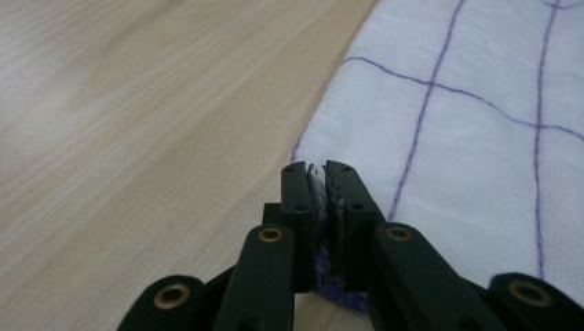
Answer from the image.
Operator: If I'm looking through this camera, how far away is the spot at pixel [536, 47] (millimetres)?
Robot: 151
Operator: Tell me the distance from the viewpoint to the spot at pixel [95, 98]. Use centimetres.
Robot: 13.9
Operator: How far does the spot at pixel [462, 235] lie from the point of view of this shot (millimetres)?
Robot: 91
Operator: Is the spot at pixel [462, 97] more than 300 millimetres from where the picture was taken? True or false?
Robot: False
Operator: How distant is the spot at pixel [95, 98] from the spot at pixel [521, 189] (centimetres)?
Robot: 17.7
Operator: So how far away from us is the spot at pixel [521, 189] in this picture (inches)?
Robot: 3.9
